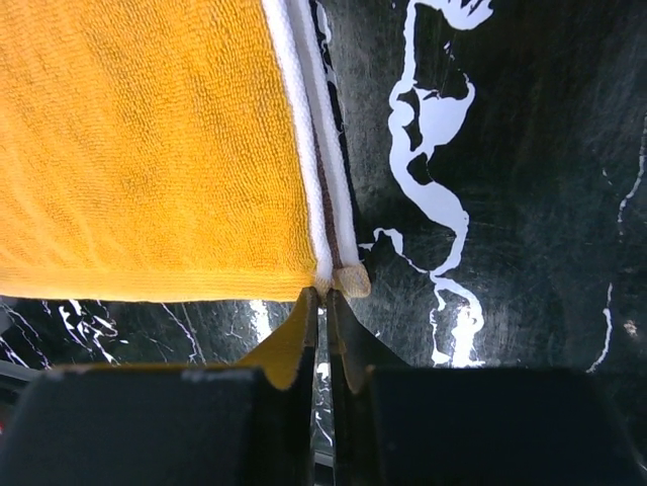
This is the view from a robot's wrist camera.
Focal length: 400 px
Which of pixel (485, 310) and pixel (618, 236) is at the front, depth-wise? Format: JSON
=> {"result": "pixel (618, 236)"}
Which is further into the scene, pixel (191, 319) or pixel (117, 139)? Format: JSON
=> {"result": "pixel (191, 319)"}
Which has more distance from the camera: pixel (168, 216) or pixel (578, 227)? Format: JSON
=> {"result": "pixel (168, 216)"}
